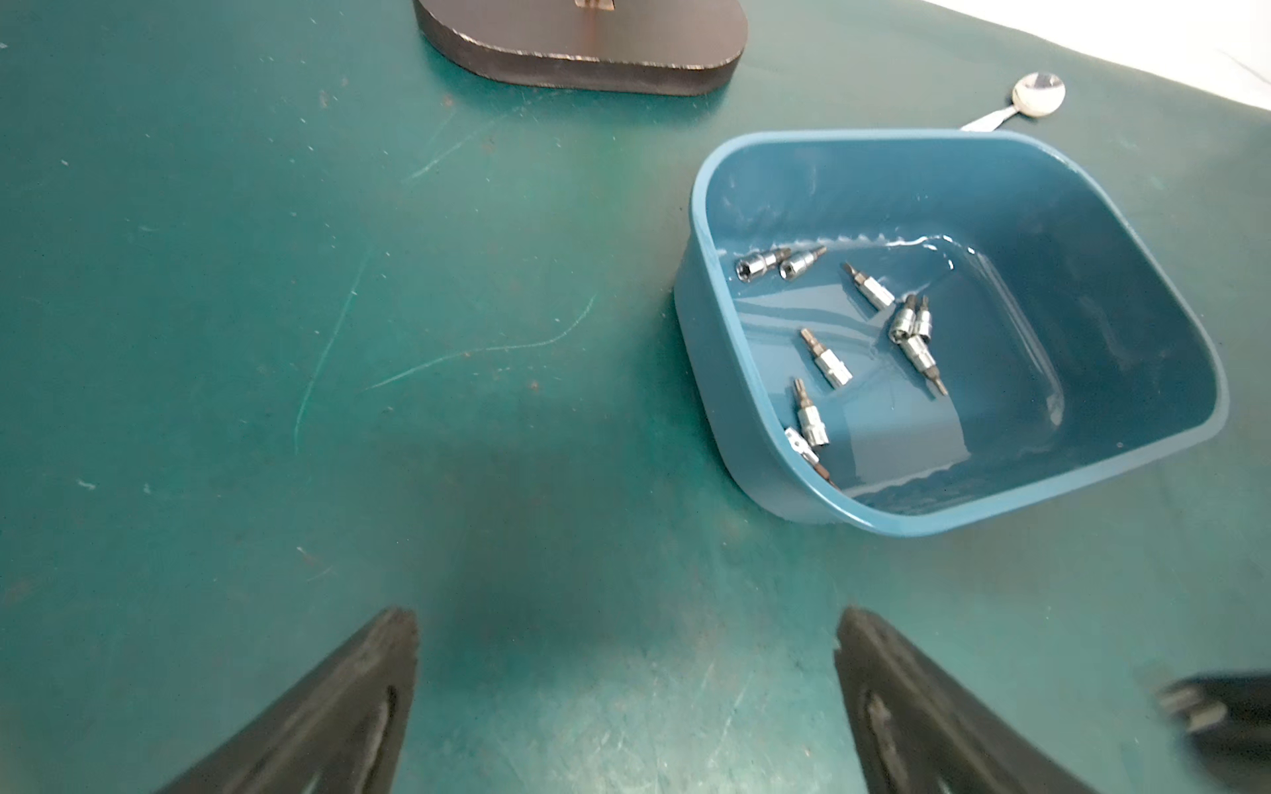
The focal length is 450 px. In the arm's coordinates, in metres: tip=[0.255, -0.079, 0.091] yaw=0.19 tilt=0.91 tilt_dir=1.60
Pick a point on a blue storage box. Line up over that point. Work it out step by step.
Blue storage box: at (1070, 343)
Where the gripper would land: (584, 623)
Error right in the image ≈ 0.261 m
Error up in the image ≈ 0.129 m
Image right, in the arm's axes = (cos(yaw), sin(yaw)) = (cos(0.19), sin(0.19)) = (0.982, 0.189)
Image up, in the arm's axes = (-sin(yaw), cos(yaw)) = (-0.189, 0.982)
Move = error right × image right + error up × image up = 0.261 × (0.982, 0.189) + 0.129 × (-0.189, 0.982) = (0.232, 0.176) m
Target = tip + move = (0.255, -0.079) + (0.232, 0.176) = (0.487, 0.097) m
Length of the move = √(0.232² + 0.176²) = 0.291 m
Lined up before moving (within 0.02 m)? 0.291 ≥ 0.02, so no
